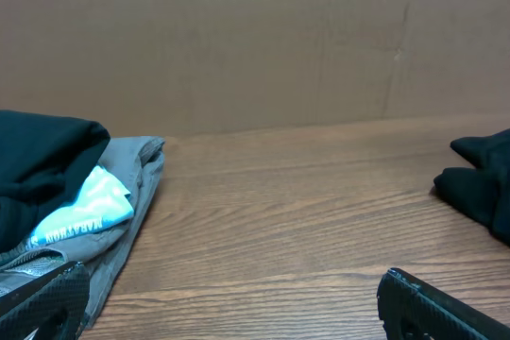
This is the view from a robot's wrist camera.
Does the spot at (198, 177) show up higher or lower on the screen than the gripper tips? The spot at (198, 177) is higher in the photo.
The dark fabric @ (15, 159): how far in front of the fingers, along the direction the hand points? Roughly 0.187 meters.
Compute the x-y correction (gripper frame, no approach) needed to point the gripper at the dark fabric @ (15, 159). In the gripper's own frame, pointing the fingers straight at the dark fabric @ (15, 159) calls for a shift of 0.206 meters to the left and 0.042 meters down.
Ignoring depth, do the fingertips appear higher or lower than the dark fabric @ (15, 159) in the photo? The fingertips are lower in the photo.
